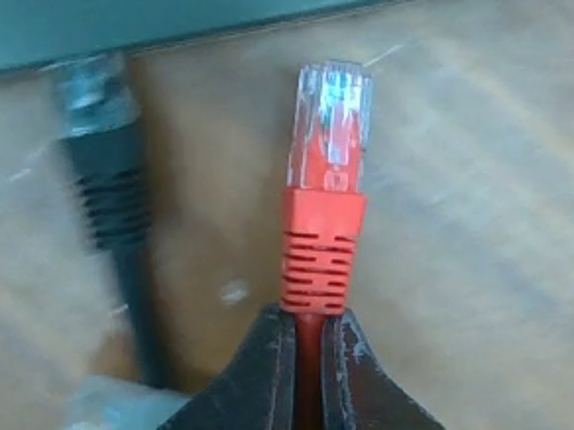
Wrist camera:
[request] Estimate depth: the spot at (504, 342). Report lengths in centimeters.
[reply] Approximately 16.1cm.
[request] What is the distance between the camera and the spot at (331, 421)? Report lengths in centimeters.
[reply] It's 9.3cm away.
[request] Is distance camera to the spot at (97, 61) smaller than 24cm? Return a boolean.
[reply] true
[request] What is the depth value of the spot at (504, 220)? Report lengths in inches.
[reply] The spot at (504, 220) sits about 6.2in away.
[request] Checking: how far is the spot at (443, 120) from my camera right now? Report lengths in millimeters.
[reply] Somewhere near 153mm.
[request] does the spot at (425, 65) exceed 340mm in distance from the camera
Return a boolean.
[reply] false
